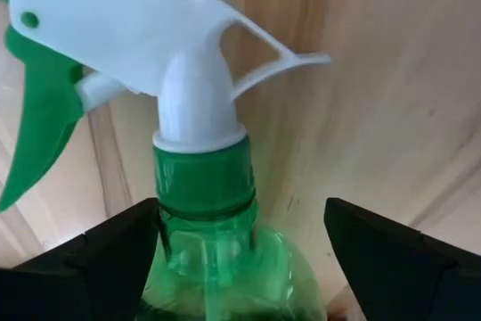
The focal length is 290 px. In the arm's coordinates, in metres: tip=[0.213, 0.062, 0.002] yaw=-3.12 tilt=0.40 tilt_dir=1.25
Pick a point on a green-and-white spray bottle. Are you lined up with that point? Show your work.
Green-and-white spray bottle: pixel (231, 273)
Going straight down, the gripper lands at: (245, 213)
Offset right in the image ≈ -0.003 m
Offset up in the image ≈ -0.002 m
Image right, in the arm's axes = (cos(yaw), sin(yaw)) = (cos(-3.12), sin(-3.12)) = (-1.000, -0.022)
Image up, in the arm's axes = (-sin(yaw), cos(yaw)) = (0.022, -1.000)
Move = offset right · image right + offset up · image up = -0.003 · (-1.000, -0.022) + (-0.002) · (0.022, -1.000) = (0.003, 0.002) m
New position = tip + move = (0.213, 0.062) + (0.003, 0.002) = (0.216, 0.064) m
Length of the move = √(0.003² + 0.002²) = 0.004 m
Lined up (within 0.02 m)? 0.004 < 0.02, so yes
